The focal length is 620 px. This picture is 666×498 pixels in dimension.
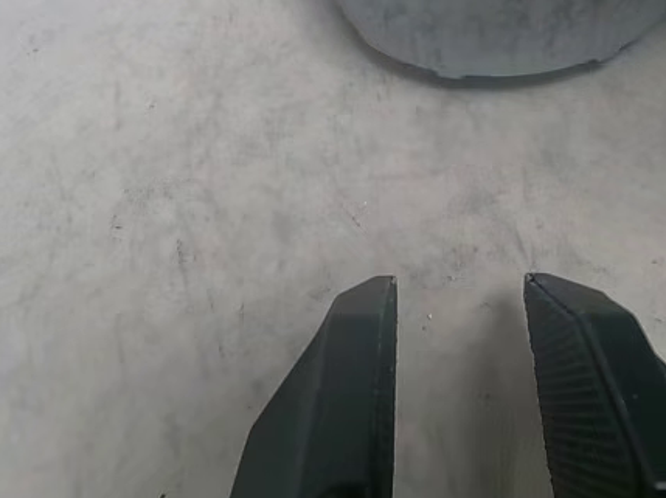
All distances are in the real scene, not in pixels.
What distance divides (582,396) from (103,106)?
12.2cm

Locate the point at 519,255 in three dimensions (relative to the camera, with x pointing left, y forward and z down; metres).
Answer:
(-0.031, 0.101, 0.001)

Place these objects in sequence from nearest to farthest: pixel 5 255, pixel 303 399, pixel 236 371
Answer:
1. pixel 303 399
2. pixel 236 371
3. pixel 5 255

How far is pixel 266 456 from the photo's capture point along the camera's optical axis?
0.067 m

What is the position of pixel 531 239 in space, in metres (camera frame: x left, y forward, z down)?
(-0.034, 0.102, -0.002)

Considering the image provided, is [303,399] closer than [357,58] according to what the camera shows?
Yes

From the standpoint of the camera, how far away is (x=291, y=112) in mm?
131

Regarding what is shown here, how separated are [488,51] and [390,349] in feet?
0.210

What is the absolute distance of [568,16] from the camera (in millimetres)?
107

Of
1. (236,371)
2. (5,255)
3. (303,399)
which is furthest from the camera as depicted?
(5,255)

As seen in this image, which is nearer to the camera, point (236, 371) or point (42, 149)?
point (236, 371)

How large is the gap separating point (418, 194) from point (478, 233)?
0.014 metres

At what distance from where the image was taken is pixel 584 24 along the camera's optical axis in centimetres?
10.8

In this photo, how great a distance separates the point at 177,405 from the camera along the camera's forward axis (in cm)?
10.0

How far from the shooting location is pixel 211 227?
4.68 inches

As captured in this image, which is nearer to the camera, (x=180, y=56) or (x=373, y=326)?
(x=373, y=326)

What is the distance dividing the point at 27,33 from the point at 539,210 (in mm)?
141

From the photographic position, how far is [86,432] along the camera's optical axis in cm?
10.1

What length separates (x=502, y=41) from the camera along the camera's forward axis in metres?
0.113

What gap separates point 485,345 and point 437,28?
0.061 m

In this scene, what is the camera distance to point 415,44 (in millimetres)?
121

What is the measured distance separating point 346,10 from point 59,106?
70 millimetres

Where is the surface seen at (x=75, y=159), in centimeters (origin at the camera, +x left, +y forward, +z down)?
(5.5, 13.7, -1.9)
